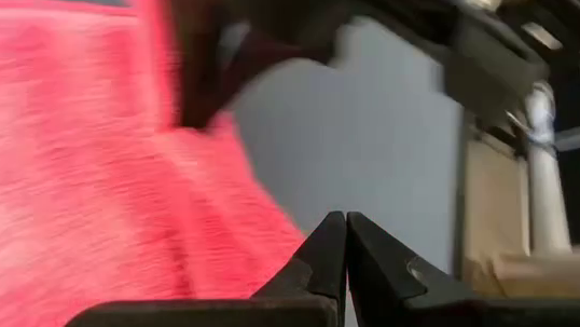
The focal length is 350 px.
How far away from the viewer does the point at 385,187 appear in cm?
21.9

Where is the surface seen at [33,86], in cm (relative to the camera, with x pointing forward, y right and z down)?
(14.8, -10.4, -3.1)

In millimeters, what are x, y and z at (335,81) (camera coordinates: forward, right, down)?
(220, 29, -52)

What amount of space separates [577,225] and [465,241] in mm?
1951

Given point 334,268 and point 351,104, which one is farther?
point 351,104

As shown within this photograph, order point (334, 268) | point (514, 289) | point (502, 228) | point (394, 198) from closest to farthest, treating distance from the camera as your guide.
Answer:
1. point (334, 268)
2. point (394, 198)
3. point (514, 289)
4. point (502, 228)

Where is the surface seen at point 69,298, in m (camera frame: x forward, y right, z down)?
(0.133, -0.081, 0.050)

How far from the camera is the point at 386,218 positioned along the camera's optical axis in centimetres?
21.3

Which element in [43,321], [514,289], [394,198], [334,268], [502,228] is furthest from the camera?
[502,228]

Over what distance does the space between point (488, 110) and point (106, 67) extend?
0.157 metres

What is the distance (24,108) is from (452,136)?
0.259 m

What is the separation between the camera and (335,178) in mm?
202

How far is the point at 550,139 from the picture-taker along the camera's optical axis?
178.3cm

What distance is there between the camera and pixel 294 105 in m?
0.201

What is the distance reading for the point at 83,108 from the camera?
15.4 cm

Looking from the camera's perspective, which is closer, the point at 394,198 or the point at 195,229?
the point at 195,229

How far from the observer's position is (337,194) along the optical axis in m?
0.200

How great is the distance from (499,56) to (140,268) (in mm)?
155

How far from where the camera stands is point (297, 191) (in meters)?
0.188

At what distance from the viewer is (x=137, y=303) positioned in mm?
37

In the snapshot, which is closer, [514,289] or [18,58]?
[18,58]

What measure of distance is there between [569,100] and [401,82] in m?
2.069

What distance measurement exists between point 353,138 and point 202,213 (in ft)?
0.338
